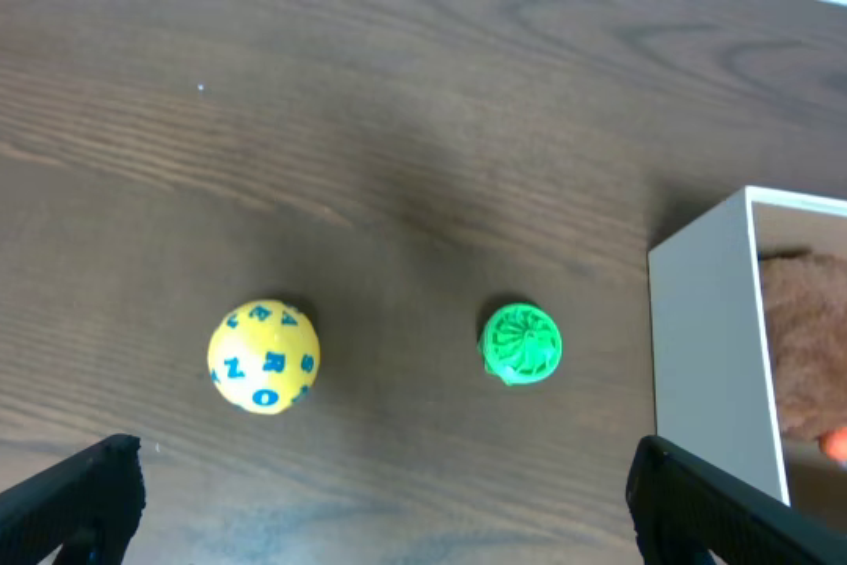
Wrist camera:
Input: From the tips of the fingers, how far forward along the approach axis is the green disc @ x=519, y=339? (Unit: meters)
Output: 0.207 meters
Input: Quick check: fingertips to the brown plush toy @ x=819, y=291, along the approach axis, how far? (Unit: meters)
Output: 0.197 meters
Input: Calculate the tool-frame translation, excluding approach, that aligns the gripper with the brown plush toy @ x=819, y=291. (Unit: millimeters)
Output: right 262 millimeters and down 63 millimeters
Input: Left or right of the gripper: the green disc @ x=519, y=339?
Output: right
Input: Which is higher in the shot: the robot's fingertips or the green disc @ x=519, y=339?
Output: the green disc @ x=519, y=339
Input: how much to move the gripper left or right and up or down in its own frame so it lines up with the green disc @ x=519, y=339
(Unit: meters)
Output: right 0.090 meters and down 0.104 meters
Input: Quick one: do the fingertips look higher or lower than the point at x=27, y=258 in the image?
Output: lower
